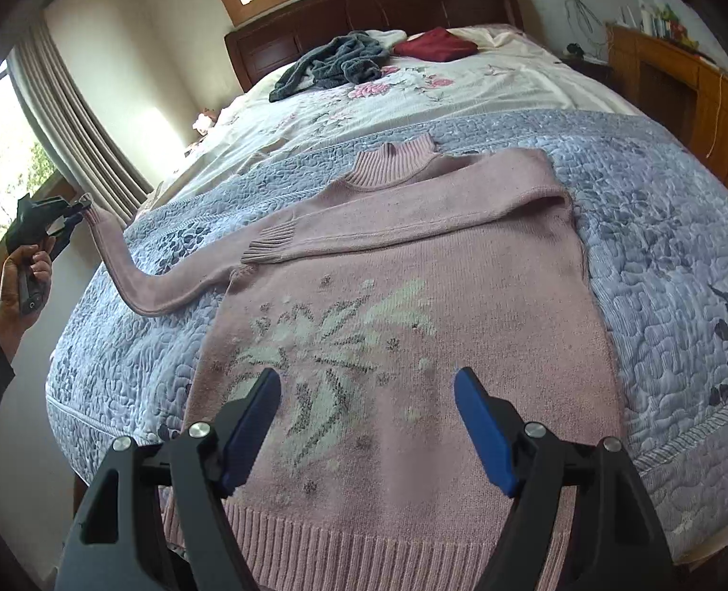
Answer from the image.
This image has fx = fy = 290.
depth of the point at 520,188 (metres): 0.296
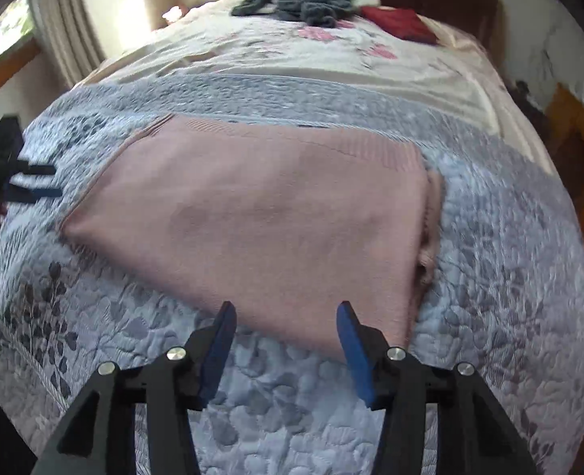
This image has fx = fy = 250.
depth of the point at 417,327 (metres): 0.180
